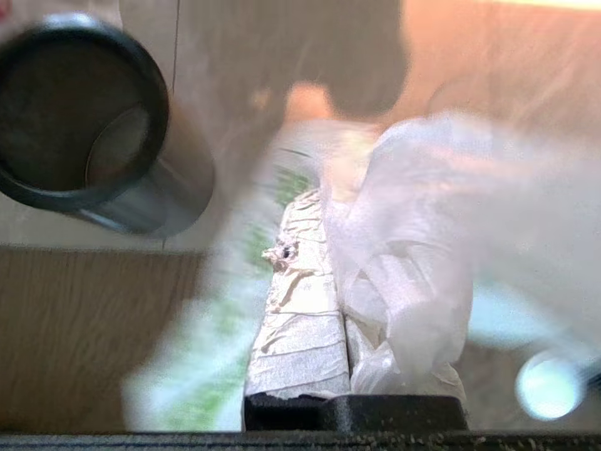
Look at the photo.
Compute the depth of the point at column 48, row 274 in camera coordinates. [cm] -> The depth is 69.4cm.
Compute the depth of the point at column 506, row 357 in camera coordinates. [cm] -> The depth is 76.4cm.
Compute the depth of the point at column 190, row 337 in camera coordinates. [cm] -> The depth is 70.6cm.
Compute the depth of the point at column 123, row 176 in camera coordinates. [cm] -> The depth is 41.3cm.
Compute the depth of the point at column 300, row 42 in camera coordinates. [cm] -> The depth is 78.4cm.
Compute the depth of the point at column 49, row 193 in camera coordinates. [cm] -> The depth is 40.2cm.
